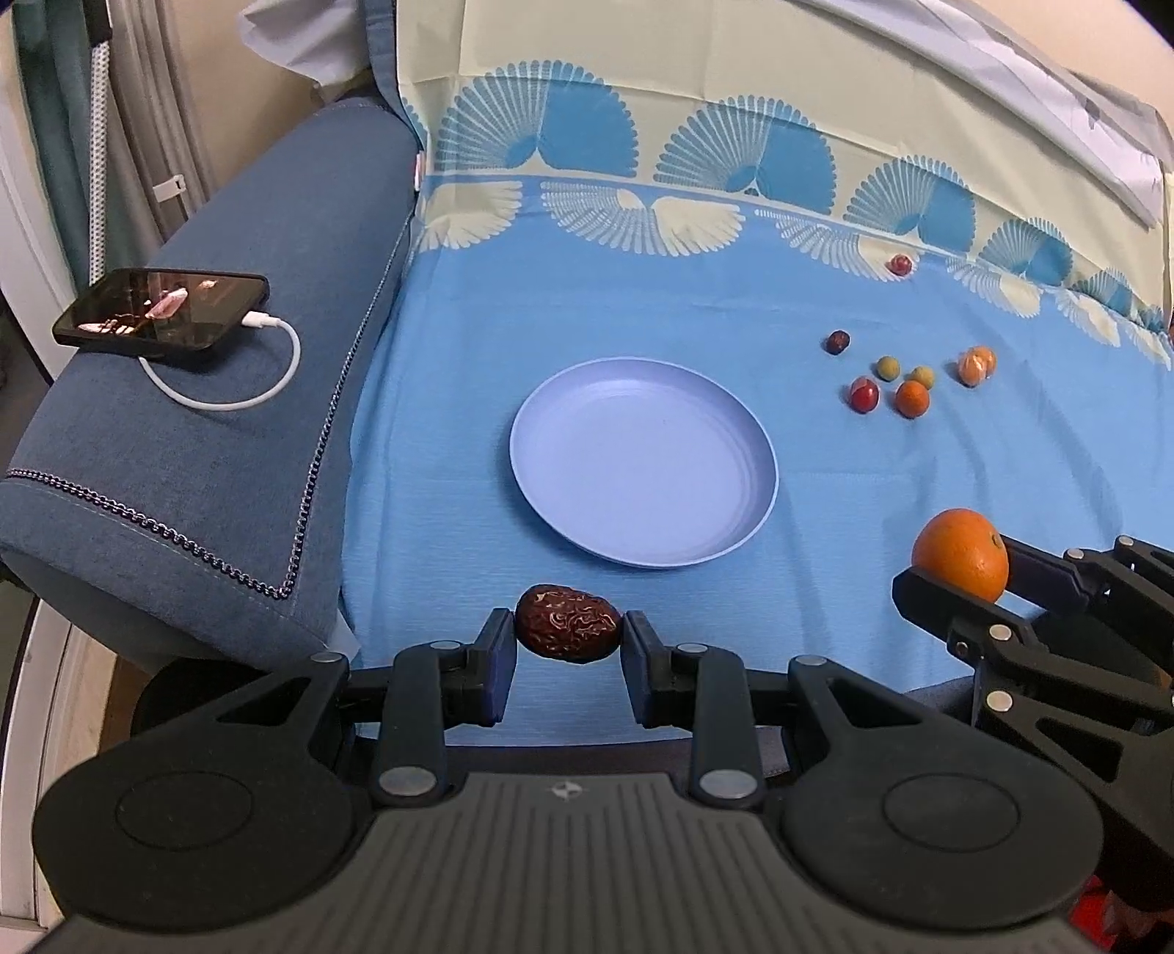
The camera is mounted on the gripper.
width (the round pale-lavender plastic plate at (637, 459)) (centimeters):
19.9
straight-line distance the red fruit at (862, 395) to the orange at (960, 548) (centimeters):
36.1
